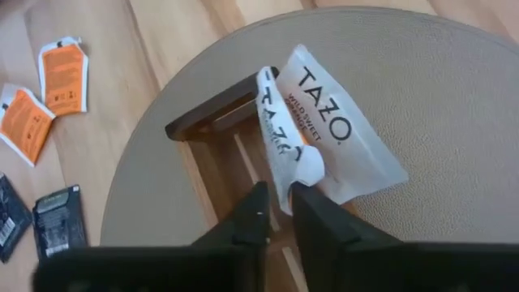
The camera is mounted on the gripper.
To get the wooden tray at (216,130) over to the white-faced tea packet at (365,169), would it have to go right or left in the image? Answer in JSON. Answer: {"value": "right"}
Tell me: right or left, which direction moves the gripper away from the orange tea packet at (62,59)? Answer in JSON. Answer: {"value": "right"}
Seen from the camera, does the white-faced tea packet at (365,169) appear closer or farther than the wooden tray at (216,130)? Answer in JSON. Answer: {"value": "closer"}
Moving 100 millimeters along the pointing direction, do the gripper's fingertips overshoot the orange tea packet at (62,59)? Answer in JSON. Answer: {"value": false}
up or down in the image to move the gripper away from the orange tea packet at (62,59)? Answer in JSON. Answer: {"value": "down"}
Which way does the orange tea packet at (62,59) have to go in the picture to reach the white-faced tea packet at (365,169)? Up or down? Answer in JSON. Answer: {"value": "down"}
